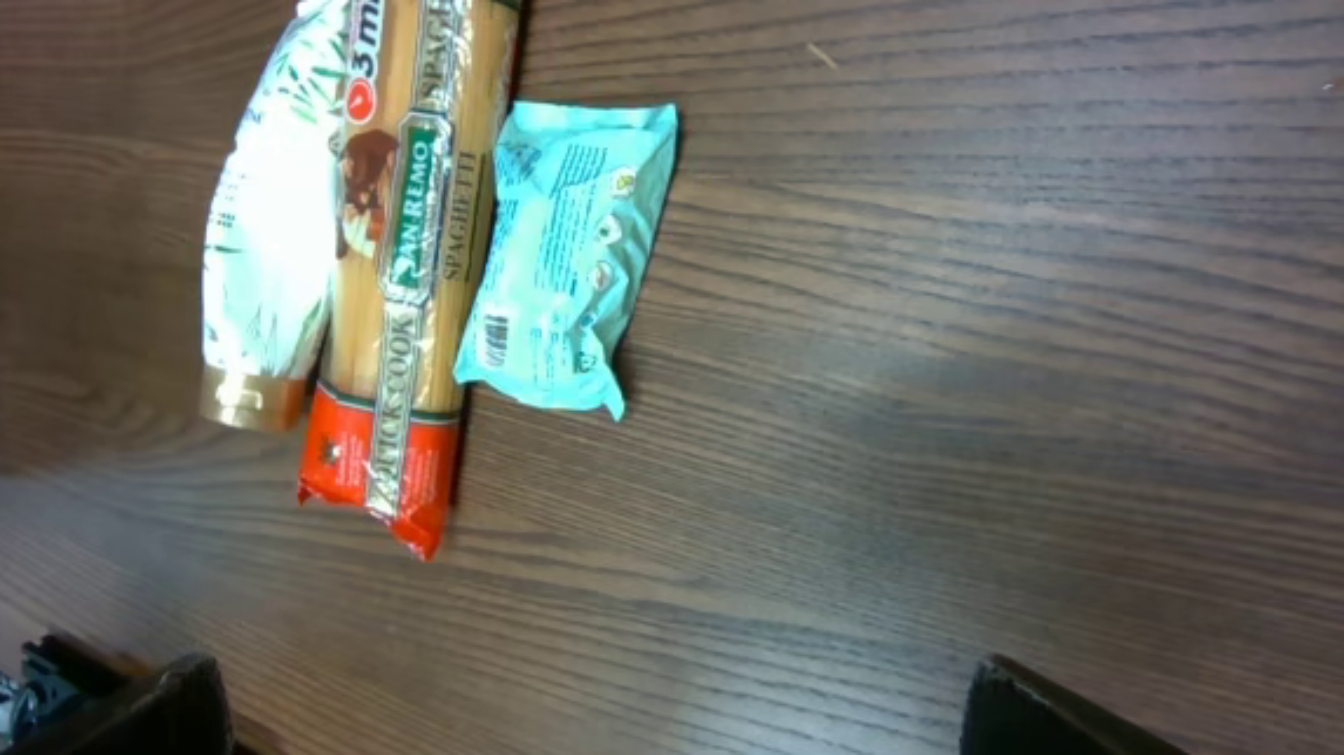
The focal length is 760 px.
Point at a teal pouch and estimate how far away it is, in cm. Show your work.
Pixel: (585, 160)
Edges: (538, 407), (594, 109)
Size in the image = √((594 − 538)² + (407 − 109)²) = 303 px
Actual size ≈ 12.6 cm
Depth = focal length × actual size / size in the image = 760 × 12.6 / 303 = 31.6 cm
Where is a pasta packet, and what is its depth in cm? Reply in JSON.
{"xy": [428, 45], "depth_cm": 31.4}
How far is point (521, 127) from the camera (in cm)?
32.6
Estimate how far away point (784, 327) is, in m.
0.297
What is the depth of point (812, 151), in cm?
28.4
